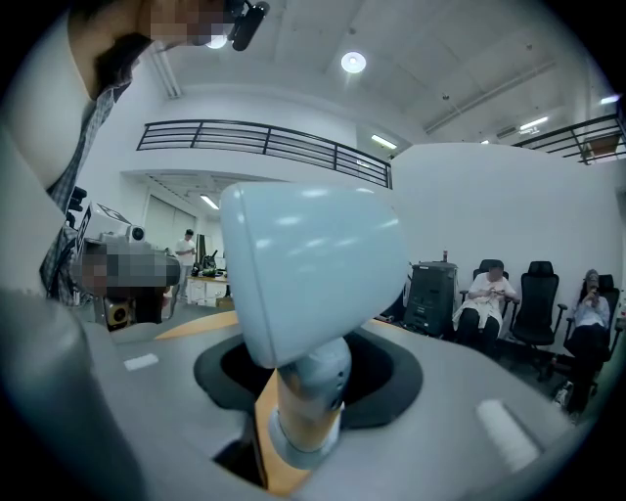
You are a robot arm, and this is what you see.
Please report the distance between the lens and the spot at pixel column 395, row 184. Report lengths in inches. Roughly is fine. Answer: approximately 112 in
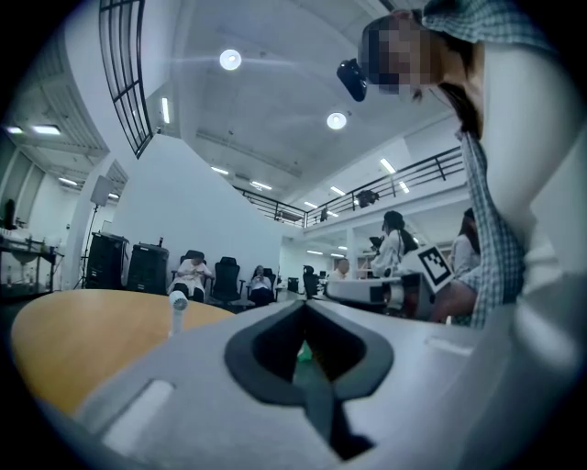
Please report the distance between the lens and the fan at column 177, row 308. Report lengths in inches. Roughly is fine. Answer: approximately 13 in
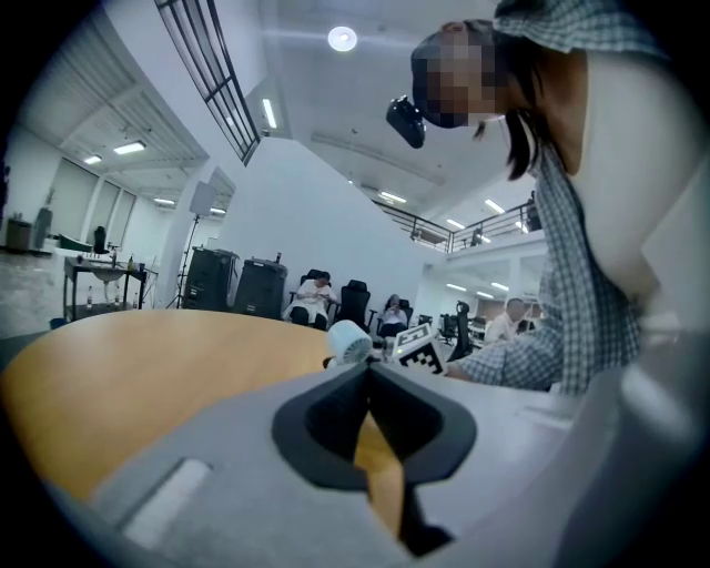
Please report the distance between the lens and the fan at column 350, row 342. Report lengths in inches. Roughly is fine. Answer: approximately 9 in
